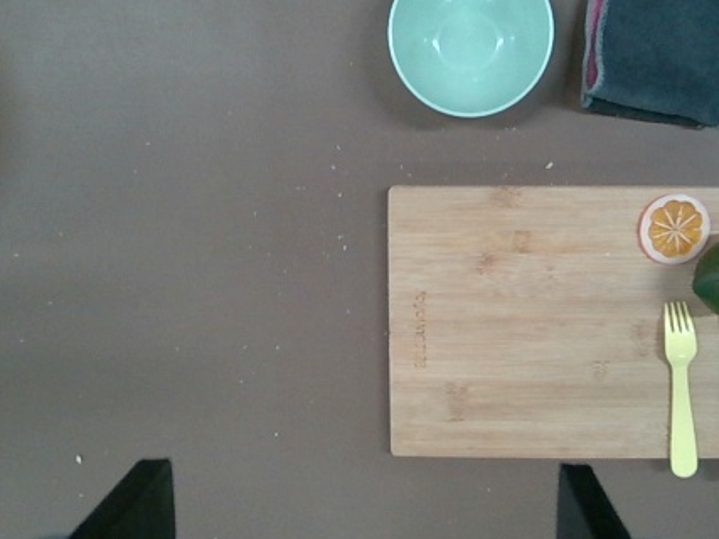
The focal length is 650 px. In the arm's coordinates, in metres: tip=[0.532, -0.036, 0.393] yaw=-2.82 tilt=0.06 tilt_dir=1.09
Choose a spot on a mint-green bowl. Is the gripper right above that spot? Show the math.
Mint-green bowl: at (472, 16)
Going straight down, the gripper lands at: (416, 243)
Offset right in the image ≈ 0.046 m
Offset up in the image ≈ 0.179 m
Image right, in the arm's axes = (cos(yaw), sin(yaw)) = (cos(-2.82), sin(-2.82)) = (-0.949, -0.316)
Image up, in the arm's axes = (-sin(yaw), cos(yaw)) = (0.316, -0.949)
Move = offset right · image right + offset up · image up = 0.046 · (-0.949, -0.316) + 0.179 · (0.316, -0.949) = (0.013, -0.184) m
New position = tip + move = (0.532, -0.036) + (0.013, -0.184) = (0.545, -0.220) m
Distance to move = √(0.013² + (-0.184)²) = 0.184 m
Lined up (within 0.02 m)? 0.184 ≥ 0.02, so no
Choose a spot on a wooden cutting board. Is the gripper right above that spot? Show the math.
Wooden cutting board: at (529, 297)
Going straight down, the gripper lands at: (416, 243)
Offset right in the image ≈ 0.094 m
Offset up in the image ≈ -0.046 m
Image right, in the arm's axes = (cos(yaw), sin(yaw)) = (cos(-2.82), sin(-2.82)) = (-0.949, -0.316)
Image up, in the arm's axes = (-sin(yaw), cos(yaw)) = (0.316, -0.949)
Move = offset right · image right + offset up · image up = 0.094 · (-0.949, -0.316) + (-0.046) · (0.316, -0.949) = (-0.104, 0.014) m
New position = tip + move = (0.532, -0.036) + (-0.104, 0.014) = (0.428, -0.022) m
Distance to move = √((-0.104)² + 0.014²) = 0.105 m
Lined up (within 0.02 m)? 0.105 ≥ 0.02, so no
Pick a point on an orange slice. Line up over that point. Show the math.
Orange slice: at (674, 223)
Going straight down, the gripper lands at: (416, 243)
Offset right in the image ≈ 0.209 m
Offset up in the image ≈ 0.016 m
Image right, in the arm's axes = (cos(yaw), sin(yaw)) = (cos(-2.82), sin(-2.82)) = (-0.949, -0.316)
Image up, in the arm's axes = (-sin(yaw), cos(yaw)) = (0.316, -0.949)
Move = offset right · image right + offset up · image up = 0.209 · (-0.949, -0.316) + 0.016 · (0.316, -0.949) = (-0.193, -0.081) m
New position = tip + move = (0.532, -0.036) + (-0.193, -0.081) = (0.339, -0.117) m
Distance to move = √((-0.193)² + (-0.081)²) = 0.209 m
Lined up before moving (within 0.02 m)? 0.209 ≥ 0.02, so no
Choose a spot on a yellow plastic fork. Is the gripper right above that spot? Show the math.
Yellow plastic fork: at (682, 344)
Going straight down, the gripper lands at: (416, 243)
Offset right in the image ≈ 0.219 m
Offset up in the image ≈ -0.085 m
Image right, in the arm's axes = (cos(yaw), sin(yaw)) = (cos(-2.82), sin(-2.82)) = (-0.949, -0.316)
Image up, in the arm's axes = (-sin(yaw), cos(yaw)) = (0.316, -0.949)
Move = offset right · image right + offset up · image up = 0.219 · (-0.949, -0.316) + (-0.085) · (0.316, -0.949) = (-0.235, 0.011) m
New position = tip + move = (0.532, -0.036) + (-0.235, 0.011) = (0.297, -0.025) m
Distance to move = √((-0.235)² + 0.011²) = 0.235 m
Lined up (within 0.02 m)? 0.235 ≥ 0.02, so no
